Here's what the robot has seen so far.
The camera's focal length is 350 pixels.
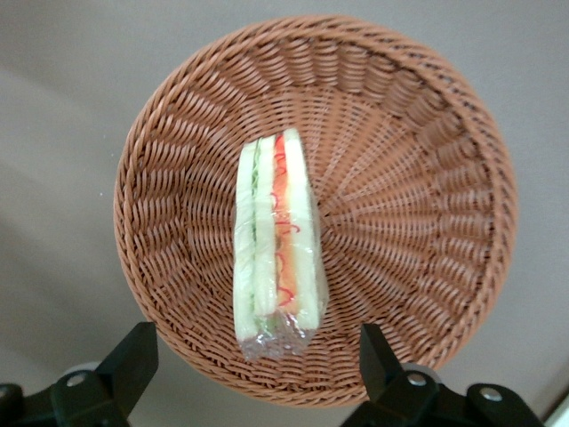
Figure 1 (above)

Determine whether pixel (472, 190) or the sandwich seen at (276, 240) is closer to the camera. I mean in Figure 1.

I'd say the sandwich seen at (276, 240).

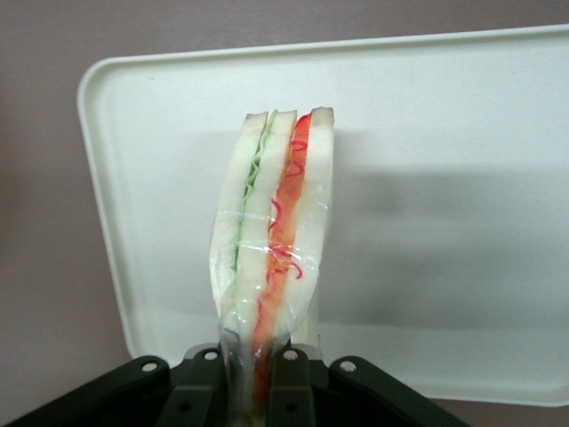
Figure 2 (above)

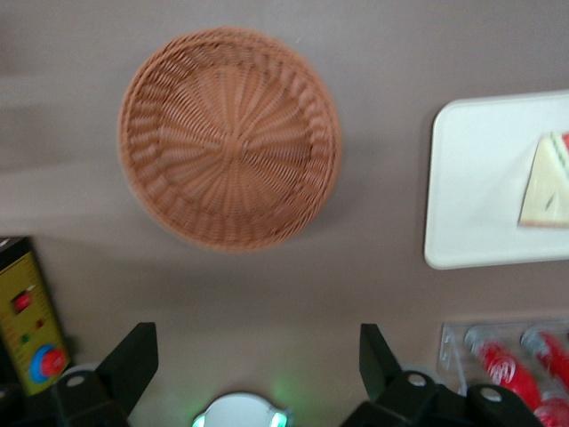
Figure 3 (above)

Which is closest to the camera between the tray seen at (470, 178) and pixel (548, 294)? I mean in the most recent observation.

The tray seen at (470, 178) is nearer the lens.

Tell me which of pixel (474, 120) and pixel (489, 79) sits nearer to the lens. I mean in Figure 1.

It's pixel (474, 120).

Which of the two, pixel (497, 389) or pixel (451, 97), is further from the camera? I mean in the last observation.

My answer is pixel (451, 97).

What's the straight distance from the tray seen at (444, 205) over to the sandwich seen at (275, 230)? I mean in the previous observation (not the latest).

I get 15.3 cm.

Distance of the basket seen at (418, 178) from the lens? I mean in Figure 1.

Approximately 27.8 cm.

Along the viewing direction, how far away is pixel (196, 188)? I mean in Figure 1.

Close to 29.7 cm.

